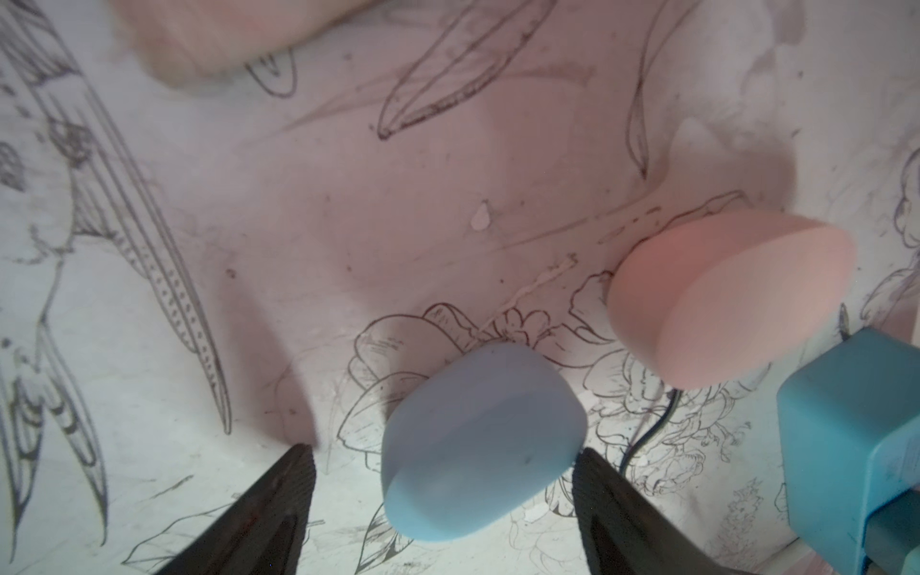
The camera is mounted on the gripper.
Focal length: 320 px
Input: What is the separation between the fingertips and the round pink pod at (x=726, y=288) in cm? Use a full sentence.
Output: The straight-line distance between the gripper tips and the round pink pod at (x=726, y=288) is 8.6 cm.
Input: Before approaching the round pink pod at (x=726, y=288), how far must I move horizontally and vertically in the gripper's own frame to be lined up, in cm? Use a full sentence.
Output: It's 6.8 cm to the right and 5.2 cm up in the gripper's frame.
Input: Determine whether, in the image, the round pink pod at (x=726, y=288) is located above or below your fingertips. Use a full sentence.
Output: In the image, the round pink pod at (x=726, y=288) is above the fingertips.
